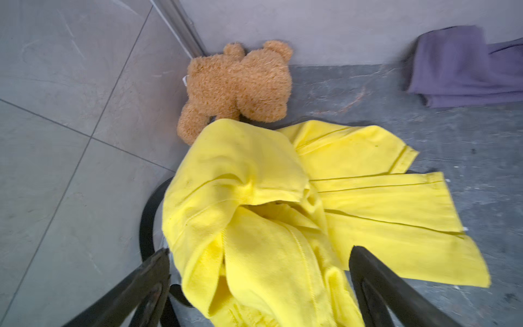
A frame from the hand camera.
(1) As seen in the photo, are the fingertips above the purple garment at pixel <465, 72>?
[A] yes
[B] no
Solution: [B]
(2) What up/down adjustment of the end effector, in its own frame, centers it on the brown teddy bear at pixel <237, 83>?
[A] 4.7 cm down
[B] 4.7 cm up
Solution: [B]
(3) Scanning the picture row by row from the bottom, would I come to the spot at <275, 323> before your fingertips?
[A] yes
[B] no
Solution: [A]
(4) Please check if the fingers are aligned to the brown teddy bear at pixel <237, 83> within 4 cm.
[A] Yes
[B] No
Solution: [B]
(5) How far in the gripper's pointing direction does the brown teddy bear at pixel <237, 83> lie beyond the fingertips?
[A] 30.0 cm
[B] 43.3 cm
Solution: [A]
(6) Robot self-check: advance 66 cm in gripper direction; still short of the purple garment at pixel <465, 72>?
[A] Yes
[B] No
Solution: [B]
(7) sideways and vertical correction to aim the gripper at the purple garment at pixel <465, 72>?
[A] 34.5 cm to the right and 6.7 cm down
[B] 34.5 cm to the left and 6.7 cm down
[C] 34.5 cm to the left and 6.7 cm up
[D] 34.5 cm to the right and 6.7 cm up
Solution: [D]
